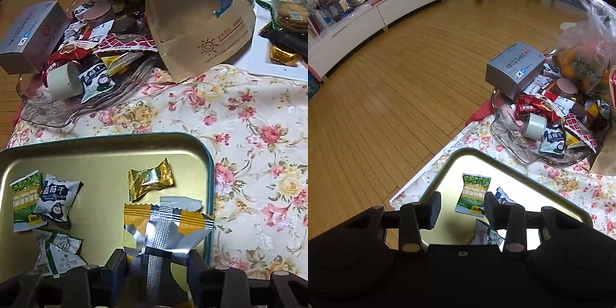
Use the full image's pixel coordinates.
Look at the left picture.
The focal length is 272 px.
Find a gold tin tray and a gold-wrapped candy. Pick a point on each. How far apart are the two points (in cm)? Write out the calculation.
Gold tin tray: at (93, 155), depth ≈ 31.2 cm
Gold-wrapped candy: at (150, 179), depth ≈ 27.7 cm
Offset in the image plane ≈ 7.5 cm
Depth offset = 31.2 − 27.7 = 3.5 cm
Distance = √(offset in the image plane² + depth offset²) = √(7.5² + 3.5²) = 8.3 cm
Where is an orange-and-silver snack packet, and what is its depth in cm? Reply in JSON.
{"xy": [163, 233], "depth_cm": 13.3}
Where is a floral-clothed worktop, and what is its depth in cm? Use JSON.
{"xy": [296, 155], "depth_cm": 25.1}
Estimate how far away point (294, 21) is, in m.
0.247
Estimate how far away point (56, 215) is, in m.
0.288
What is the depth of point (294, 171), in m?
0.247
